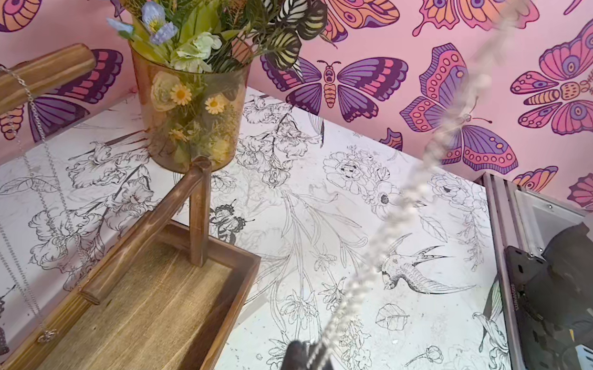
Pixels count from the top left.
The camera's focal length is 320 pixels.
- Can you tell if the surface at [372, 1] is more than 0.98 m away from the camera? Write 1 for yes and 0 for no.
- 0
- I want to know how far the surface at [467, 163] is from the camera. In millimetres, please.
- 698 mm
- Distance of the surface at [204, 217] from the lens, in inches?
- 13.7 in
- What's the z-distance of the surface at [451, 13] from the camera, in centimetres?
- 56.1 cm
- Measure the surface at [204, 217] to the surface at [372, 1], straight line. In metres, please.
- 0.503 m
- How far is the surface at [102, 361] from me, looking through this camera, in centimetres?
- 31.3 cm
